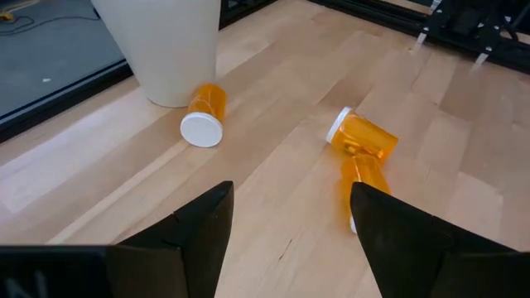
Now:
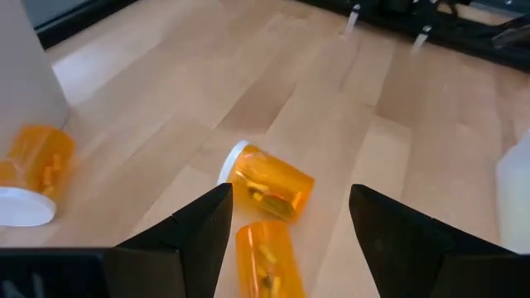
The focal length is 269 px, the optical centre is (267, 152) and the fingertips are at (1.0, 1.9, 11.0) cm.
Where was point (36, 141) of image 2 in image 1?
[213, 92]
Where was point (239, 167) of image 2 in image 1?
[343, 126]
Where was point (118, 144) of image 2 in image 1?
[250, 107]
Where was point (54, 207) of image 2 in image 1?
[222, 134]
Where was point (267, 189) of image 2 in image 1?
[359, 145]
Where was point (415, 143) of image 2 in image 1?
[474, 133]
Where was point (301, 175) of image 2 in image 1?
[388, 135]
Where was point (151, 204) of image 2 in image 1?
[275, 146]
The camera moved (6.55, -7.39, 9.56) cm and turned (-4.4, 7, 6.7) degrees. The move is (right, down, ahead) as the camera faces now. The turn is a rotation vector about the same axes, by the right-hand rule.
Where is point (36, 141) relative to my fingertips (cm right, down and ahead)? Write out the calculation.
Match in image 1: (213, 92)
Lens distortion: small
Corrected for the turn = (213, 92) rotated by (4.4, -7, -6.7) degrees = (168, 77)
Parallax in x = 168 - 36 = 132 px
Pixels from centre = 168 - 267 = -99 px
Depth = (focal length · move right - pixels from centre · move ahead) / parallax = (269 · 6.55 - (-99) · 9.56) / 132 = (1761.95 - (-946.44)) / 132 = 2708.39 / 132 = 20.5 cm
Right of the camera ≈ -17.9 cm
Down from the camera ≈ -0.8 cm
Offset = (right, down, depth) - fingertips = (-17.9, -0.8, 20.5) - (1.0, 1.9, 11.0) = (-18.9, -2.7, 9.5) cm
Would the fingertips close on that exact spot? no
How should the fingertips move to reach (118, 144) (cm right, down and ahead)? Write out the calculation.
Match in image 1: (250, 107)
Lens distortion: small
Corrected for the turn = (250, 107) rotated by (4.4, -7, -6.7) degrees = (210, 89)
Parallax in x = 210 - 118 = 92 px
Pixels from centre = 210 - 267 = -57 px
Depth = (focal length · move right - pixels from centre · move ahead) / parallax = (269 · 6.55 - (-57) · 9.56) / 92 = (1761.95 - (-544.92)) / 92 = 2306.87 / 92 = 25.1 cm
Right of the camera ≈ -14.1 cm
Down from the camera ≈ -0.7 cm
Offset = (right, down, depth) - fingertips = (-14.1, -0.7, 25.1) - (1.0, 1.9, 11.0) = (-15.1, -2.6, 14.1) cm
Would the fingertips close on that exact spot? no
